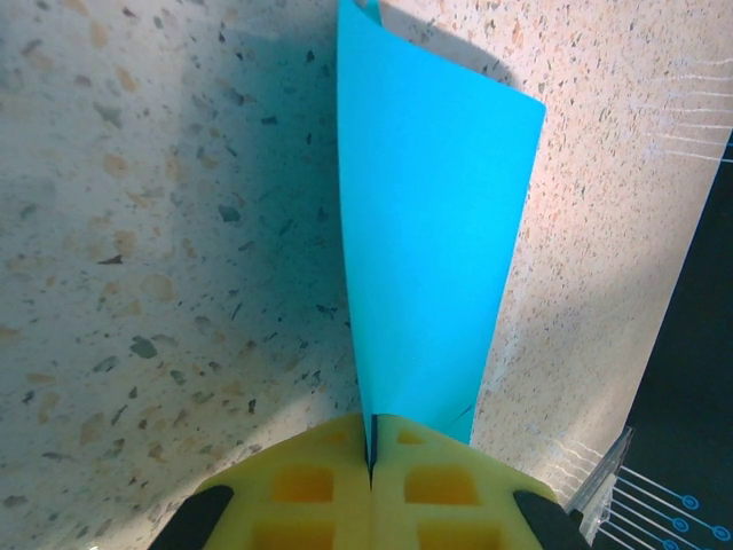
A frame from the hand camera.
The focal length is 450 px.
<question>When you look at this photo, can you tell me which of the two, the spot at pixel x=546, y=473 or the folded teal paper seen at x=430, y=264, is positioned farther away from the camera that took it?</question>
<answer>spot at pixel x=546, y=473</answer>
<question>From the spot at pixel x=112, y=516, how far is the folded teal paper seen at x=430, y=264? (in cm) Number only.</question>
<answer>8.5</answer>
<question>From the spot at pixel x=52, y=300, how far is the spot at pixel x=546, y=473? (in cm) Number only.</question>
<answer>34.2</answer>
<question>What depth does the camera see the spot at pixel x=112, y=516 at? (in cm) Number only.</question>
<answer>7.9</answer>
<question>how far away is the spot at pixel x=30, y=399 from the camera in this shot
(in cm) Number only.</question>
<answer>6.4</answer>
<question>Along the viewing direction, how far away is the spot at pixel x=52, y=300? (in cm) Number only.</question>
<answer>6.2</answer>
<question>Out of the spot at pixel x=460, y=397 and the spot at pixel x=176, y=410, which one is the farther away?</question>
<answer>spot at pixel x=460, y=397</answer>
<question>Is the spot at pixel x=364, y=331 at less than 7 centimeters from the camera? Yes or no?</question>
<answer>No</answer>
